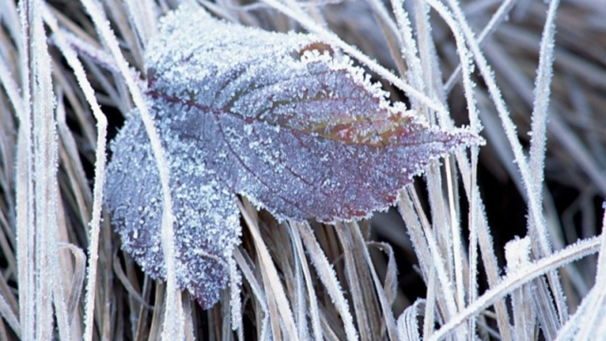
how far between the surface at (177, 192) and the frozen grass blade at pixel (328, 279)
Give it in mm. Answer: 34
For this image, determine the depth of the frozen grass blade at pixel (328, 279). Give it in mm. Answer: 178
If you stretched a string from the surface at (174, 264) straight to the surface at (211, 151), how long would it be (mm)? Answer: 25
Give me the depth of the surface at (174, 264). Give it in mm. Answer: 170
